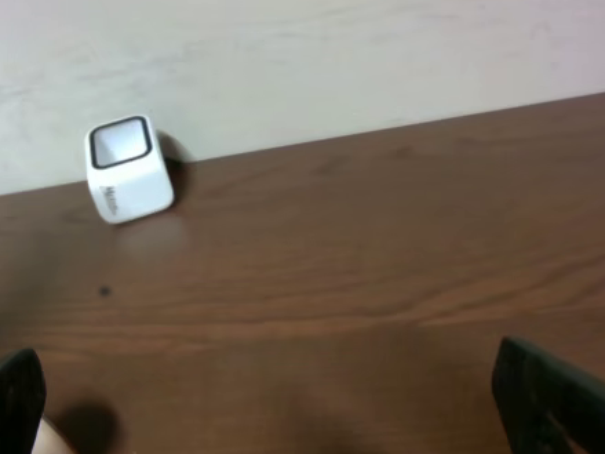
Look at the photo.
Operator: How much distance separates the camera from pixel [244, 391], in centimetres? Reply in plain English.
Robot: From the lens, pixel [244, 391] is about 28.9 cm away.
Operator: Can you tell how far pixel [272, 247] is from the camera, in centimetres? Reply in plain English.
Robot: From the lens, pixel [272, 247] is about 41.5 cm away.
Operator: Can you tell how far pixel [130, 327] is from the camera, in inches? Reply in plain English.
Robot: Pixel [130, 327] lies at roughly 14.0 in from the camera.
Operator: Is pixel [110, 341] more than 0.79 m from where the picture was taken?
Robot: Nope.
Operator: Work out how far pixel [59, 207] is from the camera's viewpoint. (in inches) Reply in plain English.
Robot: From where the picture was taken, pixel [59, 207] is about 22.2 in away.
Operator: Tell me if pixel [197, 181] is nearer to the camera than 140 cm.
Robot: Yep.
